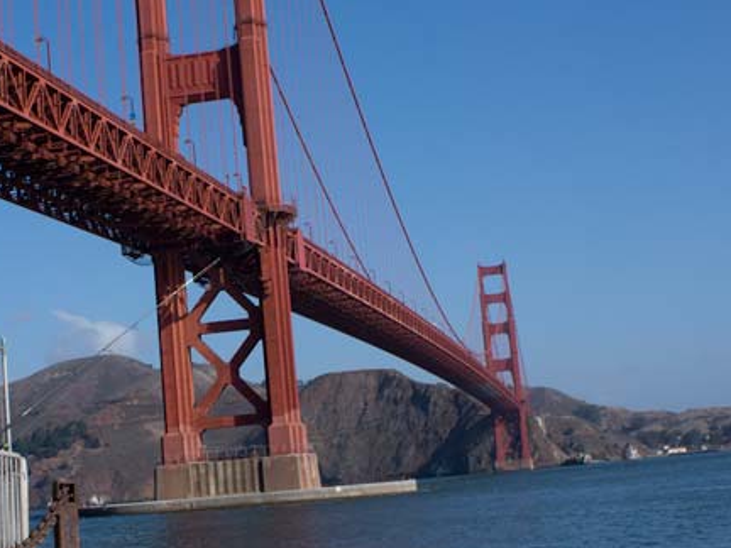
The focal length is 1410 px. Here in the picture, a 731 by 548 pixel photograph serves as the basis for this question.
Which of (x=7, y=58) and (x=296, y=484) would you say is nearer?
(x=7, y=58)

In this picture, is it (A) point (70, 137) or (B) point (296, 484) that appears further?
(B) point (296, 484)

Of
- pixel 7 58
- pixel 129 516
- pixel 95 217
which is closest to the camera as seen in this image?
pixel 7 58

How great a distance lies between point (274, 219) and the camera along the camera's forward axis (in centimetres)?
4882

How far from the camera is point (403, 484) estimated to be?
2513 inches

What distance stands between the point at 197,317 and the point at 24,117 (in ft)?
60.2

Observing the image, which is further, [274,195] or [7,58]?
[274,195]

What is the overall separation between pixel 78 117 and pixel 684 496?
92.4ft

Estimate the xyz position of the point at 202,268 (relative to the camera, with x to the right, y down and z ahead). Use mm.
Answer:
(-5873, -214, 50569)

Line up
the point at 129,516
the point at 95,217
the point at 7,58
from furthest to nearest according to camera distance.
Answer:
the point at 129,516
the point at 95,217
the point at 7,58

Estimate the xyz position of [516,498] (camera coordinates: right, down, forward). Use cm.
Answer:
(598, 890, 5786)

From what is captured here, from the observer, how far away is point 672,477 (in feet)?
268

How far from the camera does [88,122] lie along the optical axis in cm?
3719

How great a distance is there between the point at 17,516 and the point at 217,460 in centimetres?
4216

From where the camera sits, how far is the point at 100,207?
42424mm

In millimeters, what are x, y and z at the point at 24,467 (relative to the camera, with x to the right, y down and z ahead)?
(-2153, 1222, 8878)

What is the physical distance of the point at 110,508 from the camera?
171 ft

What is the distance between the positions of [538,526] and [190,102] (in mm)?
22197

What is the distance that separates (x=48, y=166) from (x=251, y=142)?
506 inches

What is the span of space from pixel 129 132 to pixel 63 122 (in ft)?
13.9

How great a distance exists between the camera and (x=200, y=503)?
48347 mm

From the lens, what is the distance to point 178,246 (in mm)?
48029

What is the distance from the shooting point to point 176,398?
1958 inches
